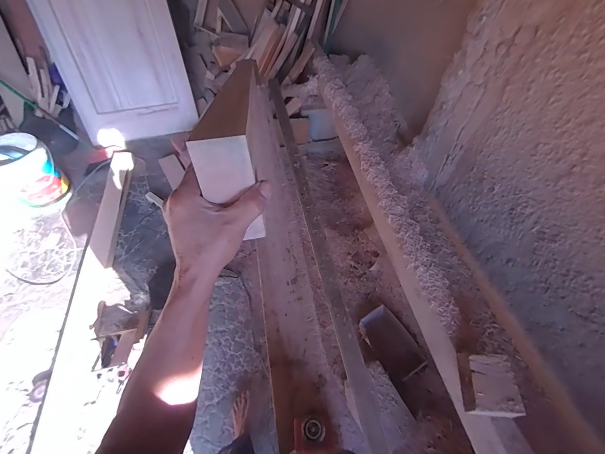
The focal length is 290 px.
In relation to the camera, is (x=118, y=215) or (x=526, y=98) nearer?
(x=526, y=98)

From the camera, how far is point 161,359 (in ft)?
1.02

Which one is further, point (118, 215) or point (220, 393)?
point (118, 215)

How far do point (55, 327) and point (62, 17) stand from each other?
6.480 ft

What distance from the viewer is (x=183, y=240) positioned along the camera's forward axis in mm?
301

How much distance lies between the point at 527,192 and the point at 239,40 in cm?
228.2

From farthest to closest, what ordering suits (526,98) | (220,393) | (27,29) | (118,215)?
1. (27,29)
2. (118,215)
3. (220,393)
4. (526,98)

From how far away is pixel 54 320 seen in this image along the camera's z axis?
1.43 m

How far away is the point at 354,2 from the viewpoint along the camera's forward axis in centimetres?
160.0

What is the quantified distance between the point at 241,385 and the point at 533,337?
112.4 centimetres

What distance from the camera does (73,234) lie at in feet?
5.63

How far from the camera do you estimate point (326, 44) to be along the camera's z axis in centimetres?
176.6

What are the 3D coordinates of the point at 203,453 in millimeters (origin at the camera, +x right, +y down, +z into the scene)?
(-395, 902, 1155)

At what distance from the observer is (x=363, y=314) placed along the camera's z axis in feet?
4.69

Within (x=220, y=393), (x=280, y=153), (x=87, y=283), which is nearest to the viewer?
(x=280, y=153)

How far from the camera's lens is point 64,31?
1.94m

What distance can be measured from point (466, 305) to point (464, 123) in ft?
1.84

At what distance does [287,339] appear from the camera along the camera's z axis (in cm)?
73.5

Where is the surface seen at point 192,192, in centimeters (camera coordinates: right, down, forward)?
(-11.3, -3.5, 29.9)

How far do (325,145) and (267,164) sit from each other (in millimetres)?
1063

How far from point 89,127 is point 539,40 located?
263.5cm

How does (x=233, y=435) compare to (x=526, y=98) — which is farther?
(x=233, y=435)

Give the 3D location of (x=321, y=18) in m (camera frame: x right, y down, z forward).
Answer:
(0.111, -1.206, 1.678)
